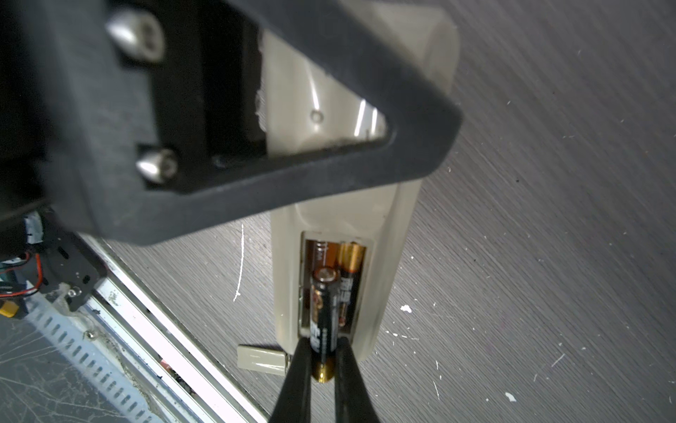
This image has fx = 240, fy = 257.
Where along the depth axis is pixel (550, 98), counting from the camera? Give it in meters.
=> 0.203
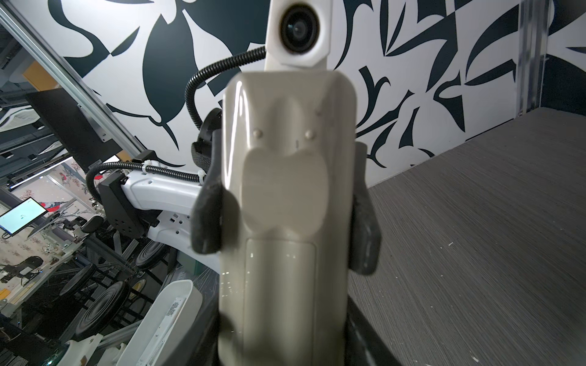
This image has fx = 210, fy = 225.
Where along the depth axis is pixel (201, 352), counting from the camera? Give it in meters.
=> 0.069
